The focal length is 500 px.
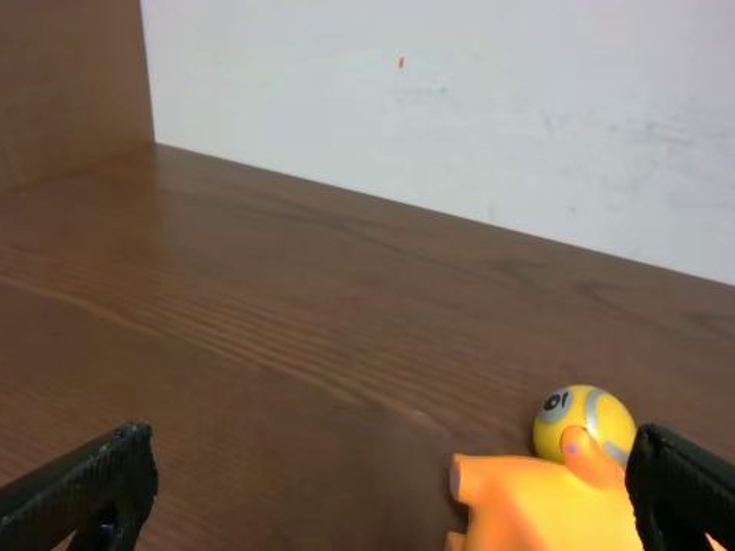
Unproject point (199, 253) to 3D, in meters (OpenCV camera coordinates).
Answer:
(-0.161, -0.021, 0.484)

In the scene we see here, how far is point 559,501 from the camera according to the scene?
0.693 ft

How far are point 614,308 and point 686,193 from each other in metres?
0.161

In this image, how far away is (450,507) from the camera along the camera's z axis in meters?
0.277

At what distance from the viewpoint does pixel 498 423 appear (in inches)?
13.18

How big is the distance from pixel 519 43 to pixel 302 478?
46.5 cm

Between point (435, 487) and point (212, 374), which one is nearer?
point (435, 487)

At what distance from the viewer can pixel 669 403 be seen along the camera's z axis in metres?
0.368

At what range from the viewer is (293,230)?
54.2cm

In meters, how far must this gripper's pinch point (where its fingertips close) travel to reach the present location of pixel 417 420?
0.245

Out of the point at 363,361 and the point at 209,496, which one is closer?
the point at 209,496

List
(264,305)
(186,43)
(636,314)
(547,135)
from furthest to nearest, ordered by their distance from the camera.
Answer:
(186,43) > (547,135) > (636,314) > (264,305)

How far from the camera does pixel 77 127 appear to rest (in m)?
0.606

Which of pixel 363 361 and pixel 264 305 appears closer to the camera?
pixel 363 361

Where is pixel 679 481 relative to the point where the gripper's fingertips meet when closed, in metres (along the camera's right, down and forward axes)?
(0.050, 0.001, -0.015)

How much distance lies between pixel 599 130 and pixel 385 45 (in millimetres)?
253

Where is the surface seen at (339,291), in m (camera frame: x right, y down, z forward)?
(-0.025, 0.014, 0.451)

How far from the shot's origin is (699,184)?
507 millimetres

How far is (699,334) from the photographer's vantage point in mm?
453

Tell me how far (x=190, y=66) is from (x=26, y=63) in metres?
0.184

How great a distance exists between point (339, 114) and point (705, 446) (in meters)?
0.501

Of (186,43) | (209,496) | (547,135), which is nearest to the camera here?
(209,496)

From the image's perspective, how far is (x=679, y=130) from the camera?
0.493 metres

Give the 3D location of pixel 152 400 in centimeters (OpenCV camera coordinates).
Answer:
(-13.7, 8.0, 32.1)

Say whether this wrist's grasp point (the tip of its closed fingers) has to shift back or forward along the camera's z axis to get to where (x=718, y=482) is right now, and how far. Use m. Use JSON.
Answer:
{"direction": "back", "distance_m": 0.024}

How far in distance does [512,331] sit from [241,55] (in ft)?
1.548

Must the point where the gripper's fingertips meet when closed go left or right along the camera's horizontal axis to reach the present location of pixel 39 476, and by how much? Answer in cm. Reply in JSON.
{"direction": "left", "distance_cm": 5.0}
